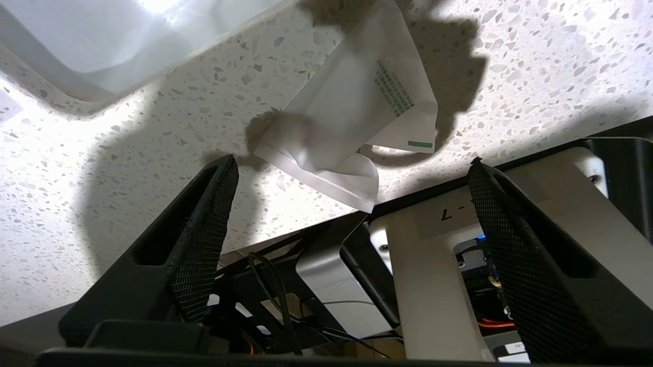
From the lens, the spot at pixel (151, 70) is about 149 mm away.
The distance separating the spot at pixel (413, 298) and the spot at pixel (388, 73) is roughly 177 mm.
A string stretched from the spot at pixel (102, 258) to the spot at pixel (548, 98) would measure 304 mm.
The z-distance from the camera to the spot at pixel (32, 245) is 229 mm.
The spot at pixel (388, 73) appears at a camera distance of 125 mm.
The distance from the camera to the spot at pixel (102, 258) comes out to 244 mm.
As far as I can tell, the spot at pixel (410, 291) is 249 mm from the camera.
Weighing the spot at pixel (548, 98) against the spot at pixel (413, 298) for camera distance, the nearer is the spot at pixel (548, 98).
